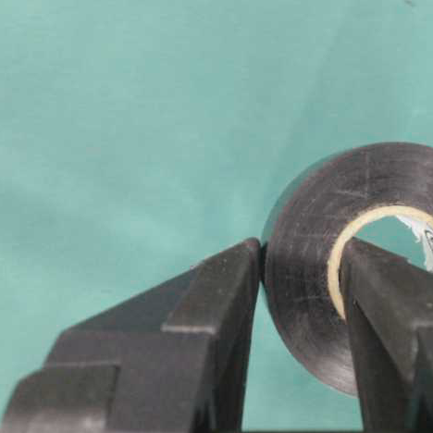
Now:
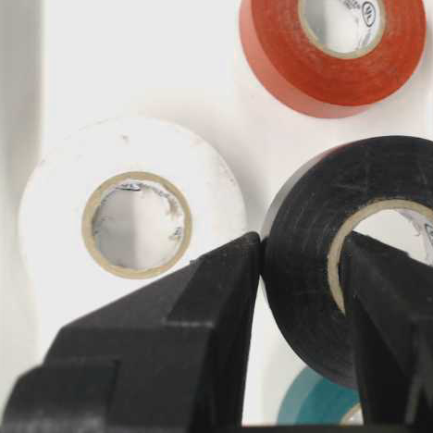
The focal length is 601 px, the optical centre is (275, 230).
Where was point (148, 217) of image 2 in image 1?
out of view
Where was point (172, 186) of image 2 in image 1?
out of view
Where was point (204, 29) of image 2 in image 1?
out of view
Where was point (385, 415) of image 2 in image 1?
on the gripper
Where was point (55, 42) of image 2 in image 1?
out of view
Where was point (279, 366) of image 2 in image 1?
out of view
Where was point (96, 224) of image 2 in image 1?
out of view
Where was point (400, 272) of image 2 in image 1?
on the gripper
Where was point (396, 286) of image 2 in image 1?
on the gripper
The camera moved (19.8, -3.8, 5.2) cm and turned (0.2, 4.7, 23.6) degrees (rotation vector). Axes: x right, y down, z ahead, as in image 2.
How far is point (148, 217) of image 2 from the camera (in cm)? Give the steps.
In image 1: out of view, so can't triangulate
Depth by eye: about 22.9 cm
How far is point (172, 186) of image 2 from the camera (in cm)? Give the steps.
In image 1: out of view, so can't triangulate
Depth by eye: about 20.7 cm
